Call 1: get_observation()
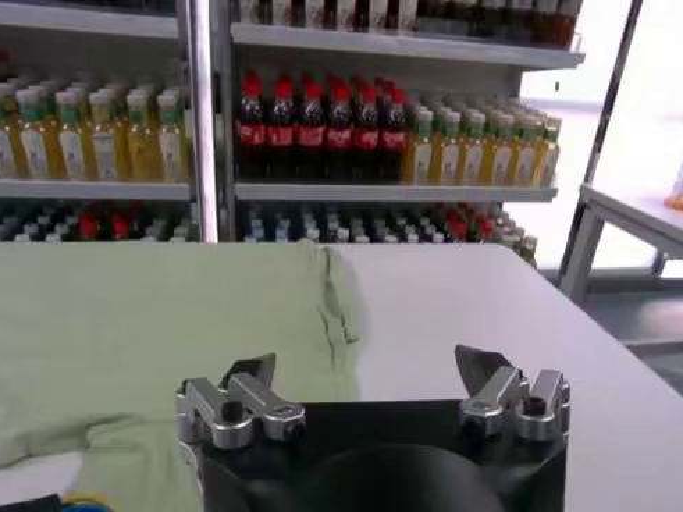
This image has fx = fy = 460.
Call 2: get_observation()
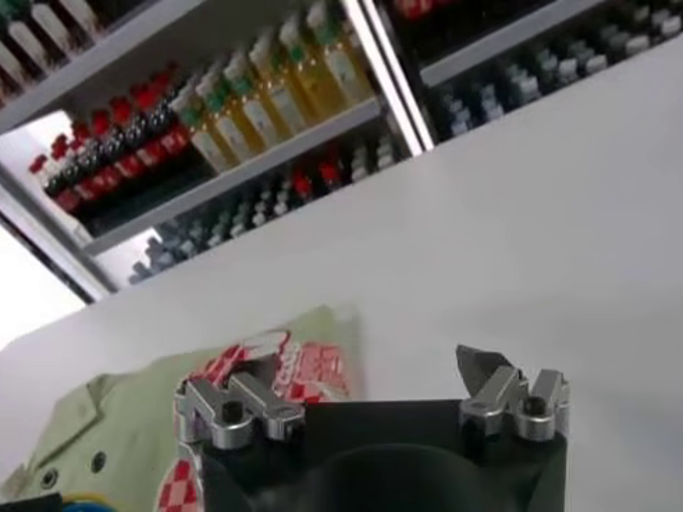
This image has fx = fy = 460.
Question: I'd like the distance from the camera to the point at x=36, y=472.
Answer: Estimated at 40.8 cm.

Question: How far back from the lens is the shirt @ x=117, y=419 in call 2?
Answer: That's 40.3 cm.

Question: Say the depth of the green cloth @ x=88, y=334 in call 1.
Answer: Around 44.6 cm.

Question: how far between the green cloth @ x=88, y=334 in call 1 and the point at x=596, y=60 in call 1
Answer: roughly 186.0 cm

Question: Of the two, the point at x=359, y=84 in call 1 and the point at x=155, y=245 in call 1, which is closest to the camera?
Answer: Closer: the point at x=155, y=245 in call 1

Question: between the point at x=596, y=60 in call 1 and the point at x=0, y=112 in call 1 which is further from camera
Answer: That would be the point at x=596, y=60 in call 1.

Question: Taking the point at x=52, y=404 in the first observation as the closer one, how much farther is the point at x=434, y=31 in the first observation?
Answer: It's 75.2 cm farther away.

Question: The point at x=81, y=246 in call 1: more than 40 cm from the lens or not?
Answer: Yes.

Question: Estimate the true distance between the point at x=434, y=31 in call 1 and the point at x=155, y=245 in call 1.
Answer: It's about 86.7 cm.

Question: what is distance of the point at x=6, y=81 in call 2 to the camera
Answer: The camera is 107.6 cm from the point at x=6, y=81 in call 2.

